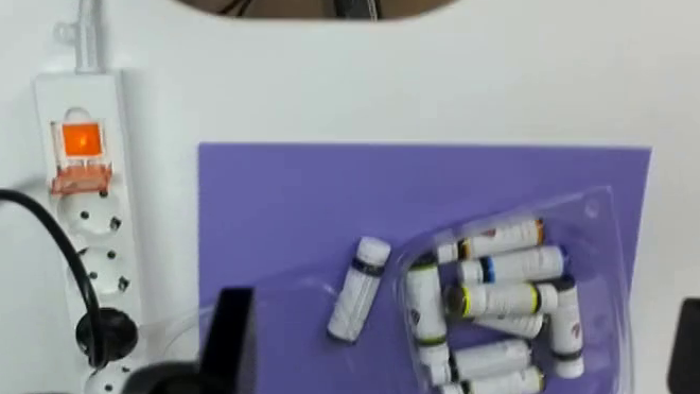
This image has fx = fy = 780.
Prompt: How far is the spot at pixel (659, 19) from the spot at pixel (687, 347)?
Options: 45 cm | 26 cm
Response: 45 cm

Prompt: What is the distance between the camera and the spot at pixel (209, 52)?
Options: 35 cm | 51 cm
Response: 51 cm

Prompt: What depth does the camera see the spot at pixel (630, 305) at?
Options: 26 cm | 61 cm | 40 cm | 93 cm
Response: 61 cm

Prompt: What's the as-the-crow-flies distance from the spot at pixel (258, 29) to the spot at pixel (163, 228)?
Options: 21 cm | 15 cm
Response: 15 cm

